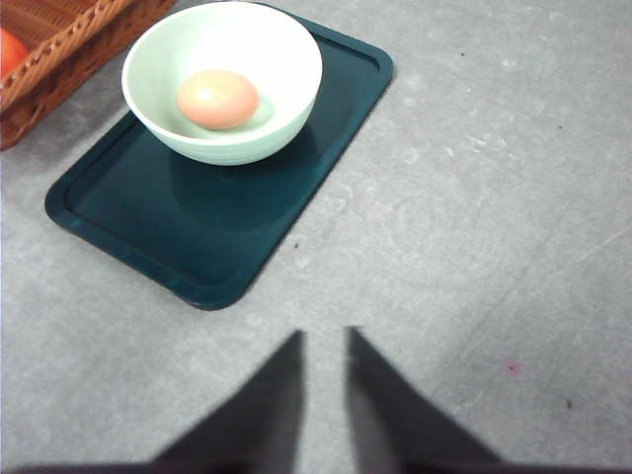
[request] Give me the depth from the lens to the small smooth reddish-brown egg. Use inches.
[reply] about 12.5 inches
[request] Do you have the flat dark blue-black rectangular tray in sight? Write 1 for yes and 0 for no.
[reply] 1
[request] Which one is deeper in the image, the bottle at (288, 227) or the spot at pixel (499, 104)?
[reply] bottle not visible
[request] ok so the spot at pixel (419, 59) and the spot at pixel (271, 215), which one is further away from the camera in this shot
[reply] the spot at pixel (419, 59)
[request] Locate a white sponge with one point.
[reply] not found
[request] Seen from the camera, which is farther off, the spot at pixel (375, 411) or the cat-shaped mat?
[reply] no cat-shaped mat in view
